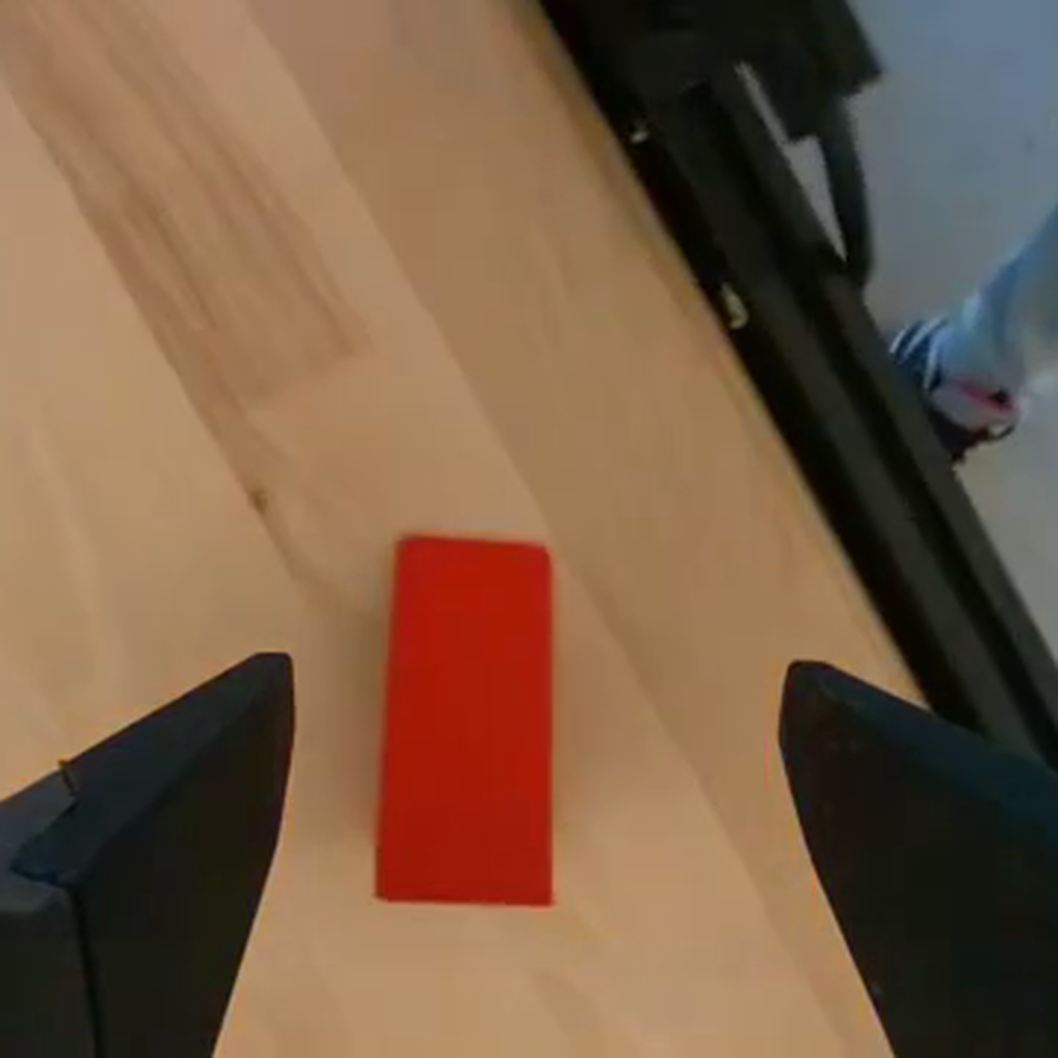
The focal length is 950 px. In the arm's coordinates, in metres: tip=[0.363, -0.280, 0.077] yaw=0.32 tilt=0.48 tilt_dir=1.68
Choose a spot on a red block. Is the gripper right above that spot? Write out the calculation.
Red block: at (471, 721)
Going straight down, the gripper lands at: (459, 686)
Offset right in the image ~ 0.003 m
Offset up in the image ~ -0.006 m
Image right, in the arm's axes = (cos(yaw), sin(yaw)) = (cos(0.32), sin(0.32)) = (0.949, 0.315)
Image up, in the arm's axes = (-sin(yaw), cos(yaw)) = (-0.315, 0.949)
Move = offset right * image right + offset up * image up = 0.003 * (0.949, 0.315) + (-0.006) * (-0.315, 0.949) = (0.005, -0.005) m
Target = tip + move = (0.363, -0.280) + (0.005, -0.005) = (0.368, -0.285) m
Length of the move = sqrt(0.005**2 + (-0.005)**2) = 0.007 m
Lined up (within 0.02 m)? 0.007 < 0.02, so yes
